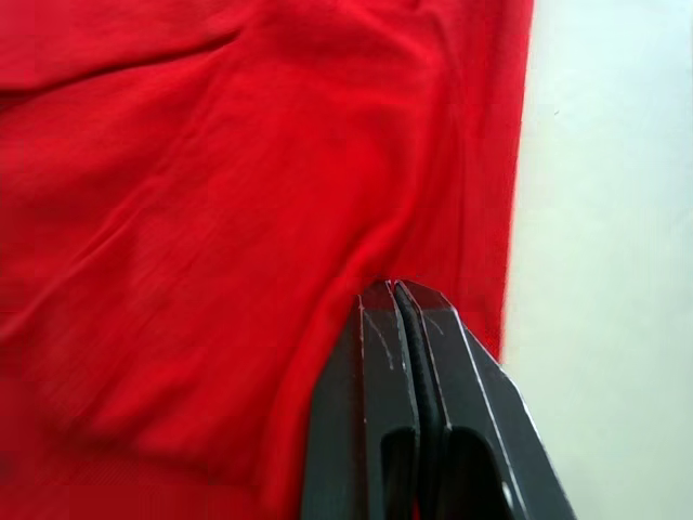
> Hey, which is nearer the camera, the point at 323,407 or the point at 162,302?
point at 323,407
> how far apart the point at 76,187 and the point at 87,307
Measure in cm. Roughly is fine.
3
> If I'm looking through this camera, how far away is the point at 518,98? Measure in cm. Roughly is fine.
13
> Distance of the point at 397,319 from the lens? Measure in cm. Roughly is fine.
7
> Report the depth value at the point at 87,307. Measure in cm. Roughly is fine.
9
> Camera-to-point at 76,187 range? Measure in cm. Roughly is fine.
10
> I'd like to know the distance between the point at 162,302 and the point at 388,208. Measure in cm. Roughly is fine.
6
